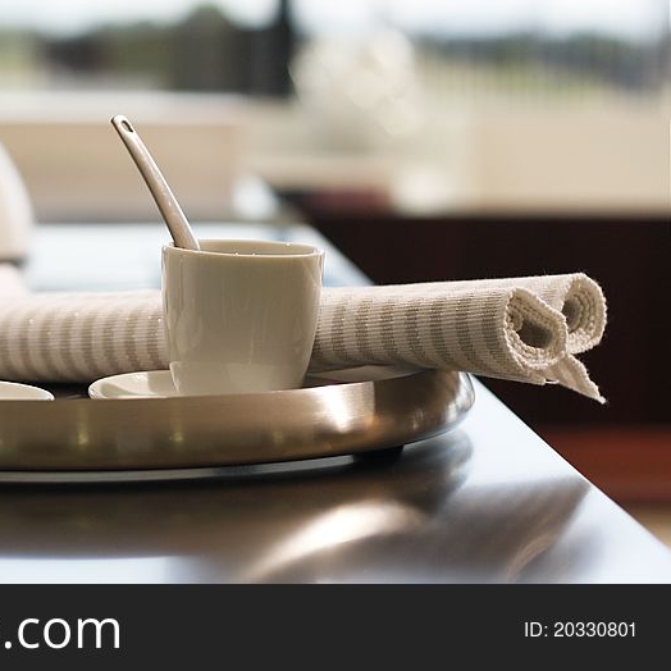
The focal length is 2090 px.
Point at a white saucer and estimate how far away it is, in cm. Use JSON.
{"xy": [168, 389], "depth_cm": 84.5}
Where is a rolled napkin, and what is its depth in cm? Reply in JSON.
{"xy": [341, 339], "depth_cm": 83.3}
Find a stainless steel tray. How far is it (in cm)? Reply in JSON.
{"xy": [51, 425], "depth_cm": 74.9}
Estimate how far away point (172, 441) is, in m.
0.749
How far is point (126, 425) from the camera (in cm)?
75.2
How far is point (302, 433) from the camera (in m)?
0.762
